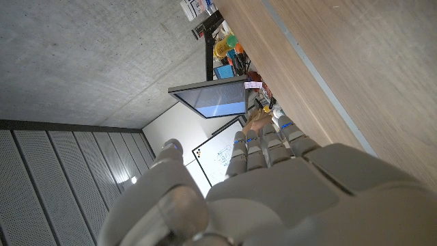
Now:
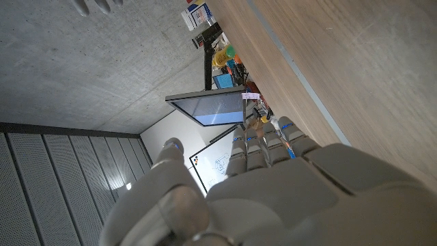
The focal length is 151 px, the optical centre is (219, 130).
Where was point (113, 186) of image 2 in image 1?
[118, 179]
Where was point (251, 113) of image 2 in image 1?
[253, 105]
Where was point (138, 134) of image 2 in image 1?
[141, 128]
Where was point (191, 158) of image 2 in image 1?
[194, 151]
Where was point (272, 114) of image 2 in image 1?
[274, 103]
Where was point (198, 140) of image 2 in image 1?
[200, 133]
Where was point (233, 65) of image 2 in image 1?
[234, 56]
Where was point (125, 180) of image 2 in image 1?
[130, 173]
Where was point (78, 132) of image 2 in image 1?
[81, 128]
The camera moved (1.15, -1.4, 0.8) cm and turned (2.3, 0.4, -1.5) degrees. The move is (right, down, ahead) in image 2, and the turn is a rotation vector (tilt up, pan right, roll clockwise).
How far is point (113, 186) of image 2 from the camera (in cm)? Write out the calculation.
Same point in image 1: (118, 179)
Lens distortion: small, but non-square pixels can throw off triangulation
Estimated depth ≈ 169.7 cm
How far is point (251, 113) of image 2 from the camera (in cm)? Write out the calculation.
Same point in image 1: (253, 105)
Lens distortion: small
Corrected for the turn = (253, 105) rotated by (-2.3, -0.4, 1.5) degrees = (252, 112)
Parallax in x = 252 - 251 = 1 px, too small to triangulate
Estimated depth ≈ 208.0 cm
